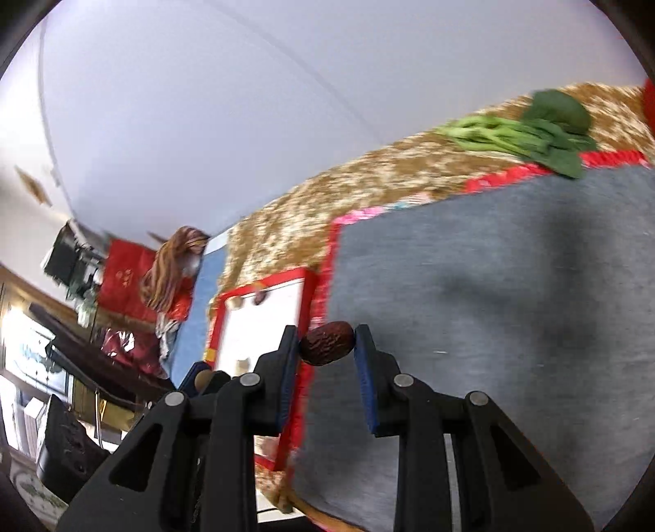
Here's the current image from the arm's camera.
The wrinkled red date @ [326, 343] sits 11.1cm from the camera.
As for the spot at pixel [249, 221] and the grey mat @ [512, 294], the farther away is the spot at pixel [249, 221].
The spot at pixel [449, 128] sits 25.0cm from the camera.
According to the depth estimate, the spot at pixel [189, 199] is 59.1cm from the camera.
